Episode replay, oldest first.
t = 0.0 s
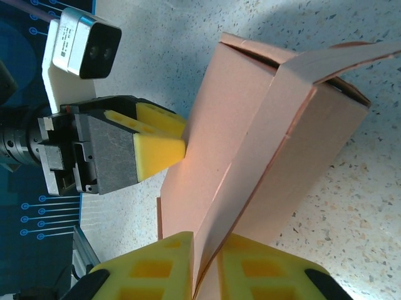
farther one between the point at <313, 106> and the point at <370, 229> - the point at <370, 229>
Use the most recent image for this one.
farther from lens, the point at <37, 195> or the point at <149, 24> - the point at <37, 195>
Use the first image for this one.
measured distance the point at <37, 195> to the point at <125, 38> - 518 mm
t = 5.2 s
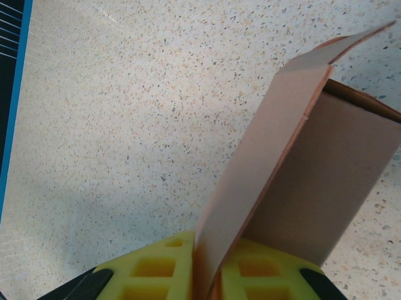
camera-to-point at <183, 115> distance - 250 mm
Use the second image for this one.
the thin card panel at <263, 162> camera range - 65 mm
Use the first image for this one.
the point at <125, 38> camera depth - 440 mm
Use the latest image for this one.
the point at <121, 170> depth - 299 mm
